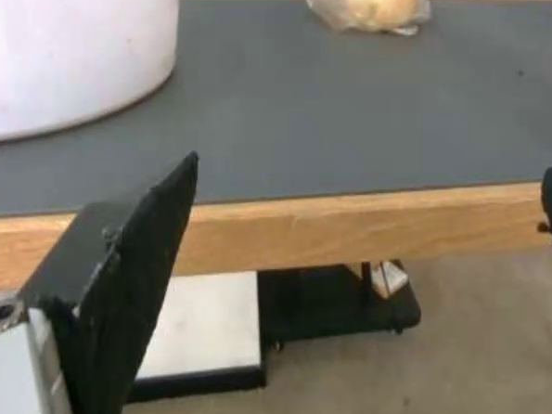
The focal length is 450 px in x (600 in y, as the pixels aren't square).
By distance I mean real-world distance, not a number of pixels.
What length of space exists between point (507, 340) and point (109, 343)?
1.368 m

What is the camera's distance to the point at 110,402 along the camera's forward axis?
0.090 metres

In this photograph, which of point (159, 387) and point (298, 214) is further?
point (159, 387)

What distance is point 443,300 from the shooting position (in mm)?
1358

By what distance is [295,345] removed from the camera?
124.9 centimetres

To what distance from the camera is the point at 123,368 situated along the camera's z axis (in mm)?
94

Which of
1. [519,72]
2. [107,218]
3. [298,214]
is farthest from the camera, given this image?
[519,72]

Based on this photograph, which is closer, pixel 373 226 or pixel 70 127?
pixel 373 226

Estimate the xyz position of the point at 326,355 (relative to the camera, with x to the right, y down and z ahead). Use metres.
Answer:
(0.139, 0.300, 1.219)

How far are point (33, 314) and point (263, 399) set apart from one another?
111.2 cm

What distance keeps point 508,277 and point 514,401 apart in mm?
425

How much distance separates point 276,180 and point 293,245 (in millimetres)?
26

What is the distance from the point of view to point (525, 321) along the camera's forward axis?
4.191ft

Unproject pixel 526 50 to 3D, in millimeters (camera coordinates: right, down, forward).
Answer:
(230, -108, 381)

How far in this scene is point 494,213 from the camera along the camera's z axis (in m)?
0.214

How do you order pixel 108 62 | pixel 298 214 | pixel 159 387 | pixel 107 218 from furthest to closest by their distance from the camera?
pixel 159 387 → pixel 108 62 → pixel 298 214 → pixel 107 218

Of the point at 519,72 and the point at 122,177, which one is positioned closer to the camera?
the point at 122,177

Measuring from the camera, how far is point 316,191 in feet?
0.715

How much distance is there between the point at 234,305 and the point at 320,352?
0.959 ft

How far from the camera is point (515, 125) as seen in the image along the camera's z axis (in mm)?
264

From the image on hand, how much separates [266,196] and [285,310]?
1.091 meters

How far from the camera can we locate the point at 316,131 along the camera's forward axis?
0.263m

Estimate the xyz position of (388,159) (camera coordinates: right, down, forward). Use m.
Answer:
(0.061, -0.020, 0.238)
